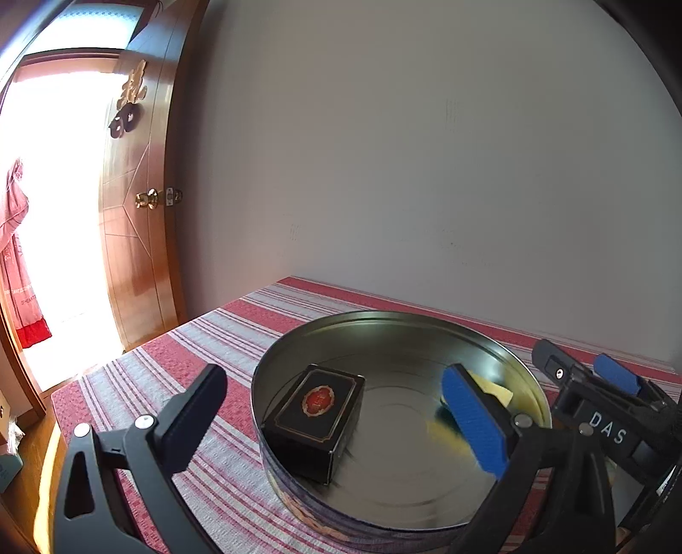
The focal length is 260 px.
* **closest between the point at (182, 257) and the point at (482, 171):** point at (482, 171)
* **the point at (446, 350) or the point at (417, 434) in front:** point at (417, 434)
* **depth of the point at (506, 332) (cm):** 39.6
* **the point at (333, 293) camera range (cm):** 53.3
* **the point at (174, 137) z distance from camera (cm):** 55.3
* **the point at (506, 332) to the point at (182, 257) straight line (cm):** 94.3
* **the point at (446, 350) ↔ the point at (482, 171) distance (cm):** 32.3
